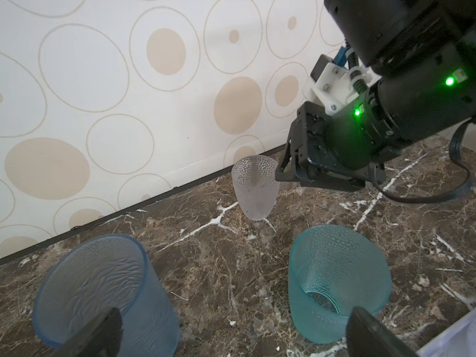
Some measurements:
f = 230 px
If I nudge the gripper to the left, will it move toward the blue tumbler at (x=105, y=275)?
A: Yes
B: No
A
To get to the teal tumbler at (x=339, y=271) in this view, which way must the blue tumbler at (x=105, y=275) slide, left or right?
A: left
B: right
B
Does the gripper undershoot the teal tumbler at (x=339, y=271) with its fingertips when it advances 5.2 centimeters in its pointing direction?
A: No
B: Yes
B
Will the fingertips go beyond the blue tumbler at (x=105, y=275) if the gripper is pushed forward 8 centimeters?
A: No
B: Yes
A
